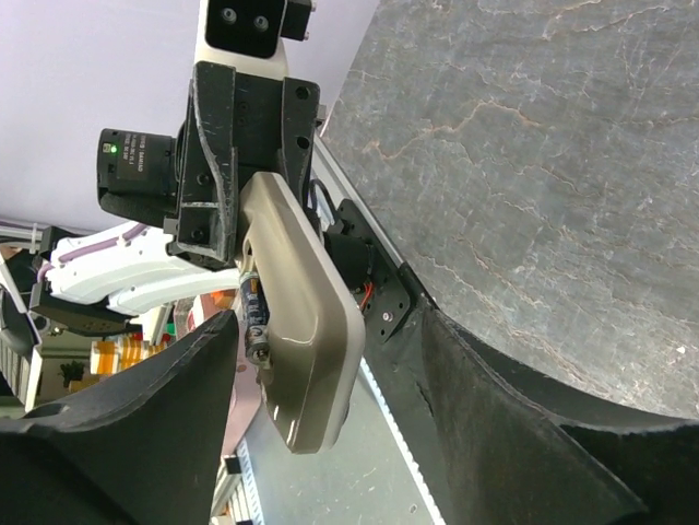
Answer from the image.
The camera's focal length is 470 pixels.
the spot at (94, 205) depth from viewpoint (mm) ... 715
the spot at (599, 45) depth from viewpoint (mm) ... 355
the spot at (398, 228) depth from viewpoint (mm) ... 528
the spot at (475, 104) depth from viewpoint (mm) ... 453
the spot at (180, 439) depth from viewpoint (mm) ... 88
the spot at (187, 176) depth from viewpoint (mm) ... 252
